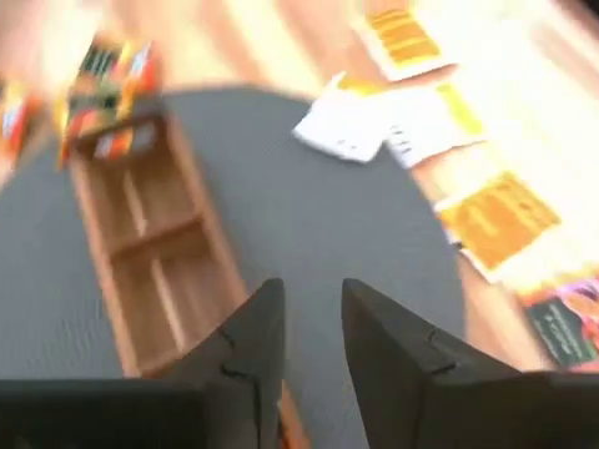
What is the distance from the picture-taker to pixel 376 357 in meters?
0.081

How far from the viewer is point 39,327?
272 mm

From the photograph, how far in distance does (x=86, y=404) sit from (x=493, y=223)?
306 mm

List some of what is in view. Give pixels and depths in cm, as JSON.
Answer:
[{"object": "red-and-green sachet", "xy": [594, 317], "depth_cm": 27.2}]

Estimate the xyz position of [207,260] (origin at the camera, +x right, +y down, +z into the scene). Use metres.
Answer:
(-0.066, 0.025, 0.285)

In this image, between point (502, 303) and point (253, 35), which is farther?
point (253, 35)

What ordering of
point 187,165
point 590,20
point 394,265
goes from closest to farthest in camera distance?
1. point 187,165
2. point 394,265
3. point 590,20

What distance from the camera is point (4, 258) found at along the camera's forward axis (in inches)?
11.53

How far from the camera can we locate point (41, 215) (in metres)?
0.306

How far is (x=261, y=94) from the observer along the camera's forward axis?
1.144 feet

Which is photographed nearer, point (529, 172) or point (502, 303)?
point (502, 303)

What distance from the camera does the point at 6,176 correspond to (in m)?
0.322

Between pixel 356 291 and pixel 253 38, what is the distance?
1.133ft

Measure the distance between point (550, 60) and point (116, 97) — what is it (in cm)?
38.0

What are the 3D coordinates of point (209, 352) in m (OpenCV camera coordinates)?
(-0.015, 0.021, 0.064)

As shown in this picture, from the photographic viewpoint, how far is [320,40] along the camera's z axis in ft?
1.231

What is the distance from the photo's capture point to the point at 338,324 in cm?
27.2

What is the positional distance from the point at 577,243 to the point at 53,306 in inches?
14.79
